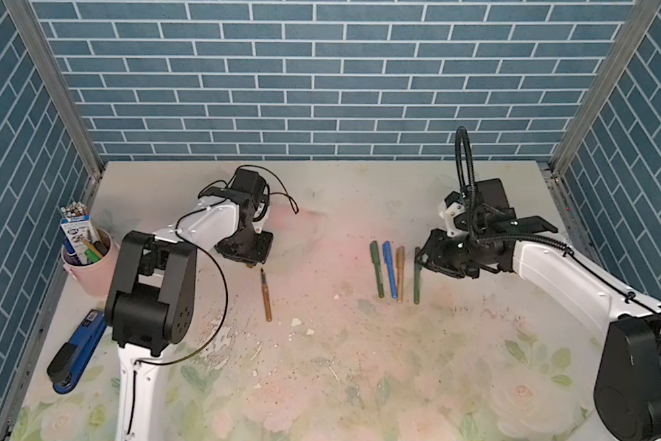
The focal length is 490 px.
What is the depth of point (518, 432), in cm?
83.8
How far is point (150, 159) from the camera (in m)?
1.268
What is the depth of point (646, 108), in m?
0.956
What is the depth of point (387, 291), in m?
1.006
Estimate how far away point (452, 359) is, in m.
0.919
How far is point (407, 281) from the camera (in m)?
1.027
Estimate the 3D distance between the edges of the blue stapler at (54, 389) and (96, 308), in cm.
15.4
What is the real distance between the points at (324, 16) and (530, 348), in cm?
76.0
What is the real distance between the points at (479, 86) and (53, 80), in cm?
93.3
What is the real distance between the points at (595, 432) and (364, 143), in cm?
81.3
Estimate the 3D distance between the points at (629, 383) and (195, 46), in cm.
92.6
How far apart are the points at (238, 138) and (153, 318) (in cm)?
69.8
